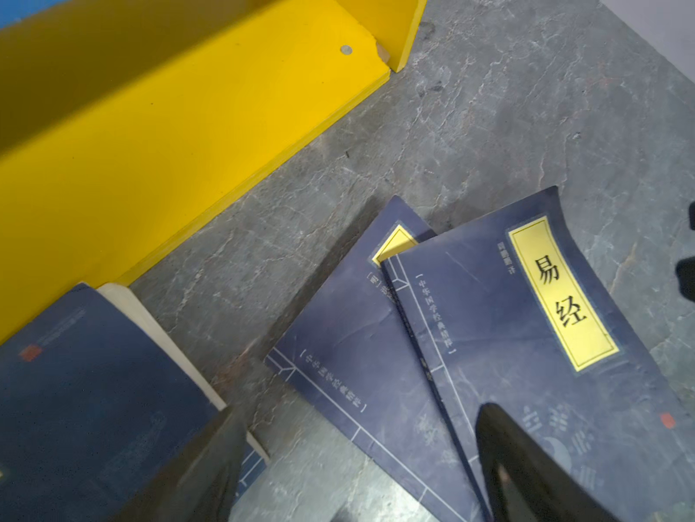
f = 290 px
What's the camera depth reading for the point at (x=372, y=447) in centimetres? Roughly 17.7 centimeters
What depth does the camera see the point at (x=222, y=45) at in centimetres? Roughly 23.5 centimeters
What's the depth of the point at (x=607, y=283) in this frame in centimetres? Roughly 22.9 centimeters
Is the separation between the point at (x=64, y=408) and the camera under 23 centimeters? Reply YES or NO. YES
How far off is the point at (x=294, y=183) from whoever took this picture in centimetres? Roughly 22.1 centimeters
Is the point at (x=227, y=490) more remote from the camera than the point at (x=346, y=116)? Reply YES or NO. NO
